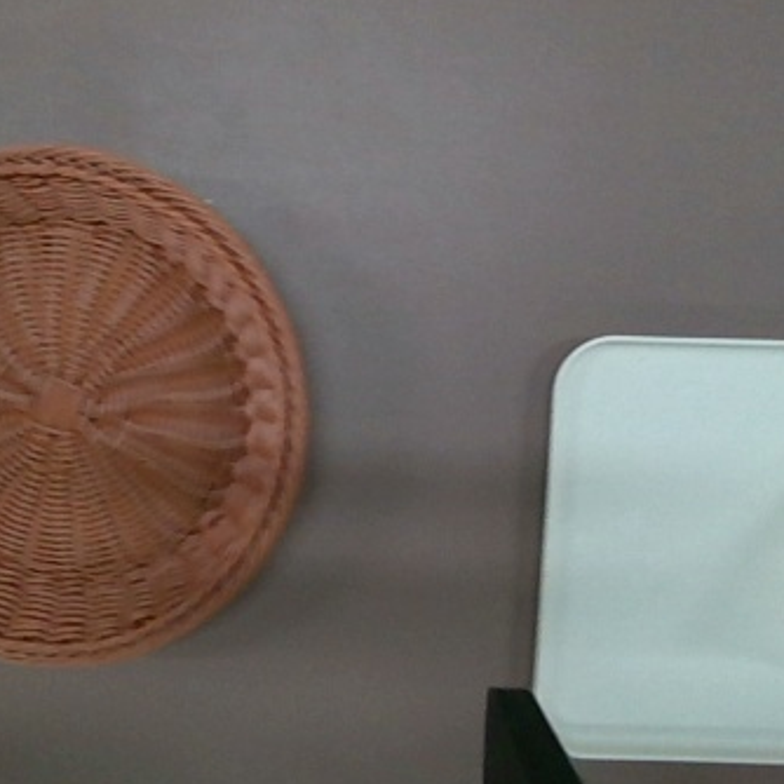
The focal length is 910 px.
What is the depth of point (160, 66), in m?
0.529
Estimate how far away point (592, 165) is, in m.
0.529
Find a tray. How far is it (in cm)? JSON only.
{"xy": [691, 463], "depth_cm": 55.0}
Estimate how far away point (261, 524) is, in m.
0.509
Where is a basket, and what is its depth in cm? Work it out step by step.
Position in the image: (48, 393)
Opposite edges: (49, 149), (49, 663)
Size in the image = 663 - 149 = 514 px
Actual size ~ 28.8 cm
Depth = focal length * actual size / size in the image = 910 * 28.8 / 514 = 51.0 cm
